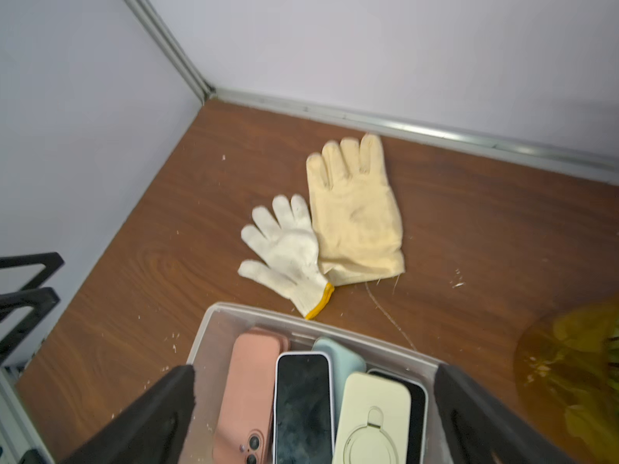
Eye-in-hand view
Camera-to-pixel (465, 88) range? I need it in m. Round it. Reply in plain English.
Maybe 0.35 metres.
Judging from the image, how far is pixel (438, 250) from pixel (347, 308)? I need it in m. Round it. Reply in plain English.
My estimate is 0.15 metres.
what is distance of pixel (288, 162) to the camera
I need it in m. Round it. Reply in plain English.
It's about 0.50 metres away.
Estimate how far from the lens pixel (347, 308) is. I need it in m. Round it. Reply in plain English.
I'd say 0.37 metres.
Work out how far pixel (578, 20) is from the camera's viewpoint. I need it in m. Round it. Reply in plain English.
I'd estimate 0.25 metres.
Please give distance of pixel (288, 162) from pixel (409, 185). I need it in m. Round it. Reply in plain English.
Around 0.22 metres, point to point.
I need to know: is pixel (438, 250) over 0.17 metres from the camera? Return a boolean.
True
